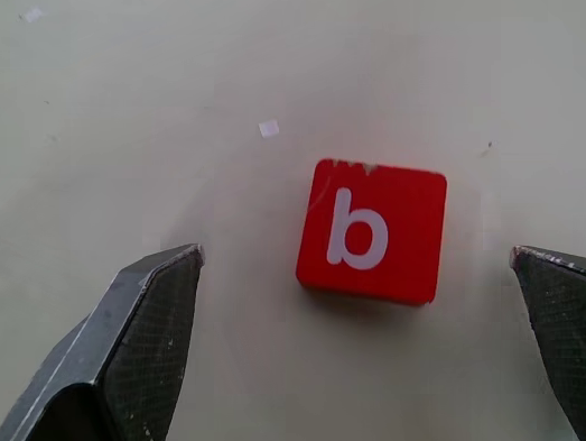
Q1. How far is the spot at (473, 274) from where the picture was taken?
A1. 10.3 centimetres

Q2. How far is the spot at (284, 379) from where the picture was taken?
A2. 9.5 centimetres

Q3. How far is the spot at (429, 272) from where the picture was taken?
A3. 9.5 centimetres

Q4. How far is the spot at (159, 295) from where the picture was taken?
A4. 7.7 centimetres

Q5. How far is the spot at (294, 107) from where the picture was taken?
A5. 12.1 centimetres

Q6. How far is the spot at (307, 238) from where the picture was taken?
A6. 9.8 centimetres

